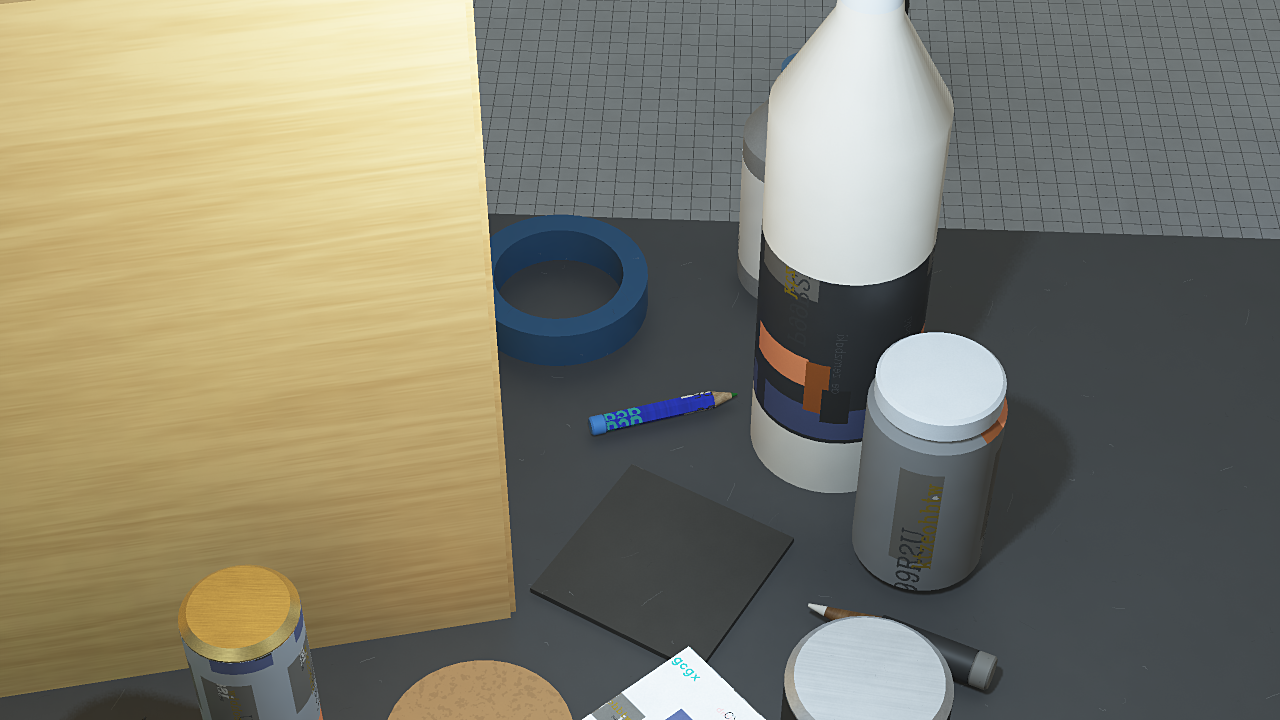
**Straight-line distance, the point at <148, 501> to the jar @ <929, 460>? In mm, please. No need to be exact.**
368 mm.

**Straight-line distance, the tile @ <662, 566> to the pencil @ <657, 411>? In mm, please. No need to be exact.**
106 mm.

**Straight-line distance, the point at <1076, 59> to the point at <164, 542>? In mm, please. No need to be exact.**
2169 mm.

**Straight-line distance, the point at <11, 488> to the point at <32, 542>? In mm, please. No need to be exact.**
38 mm.

**Straight-line distance, the point at <645, 115> to the point at <45, 275>? In mm, please. No need to be exact.**
2011 mm.

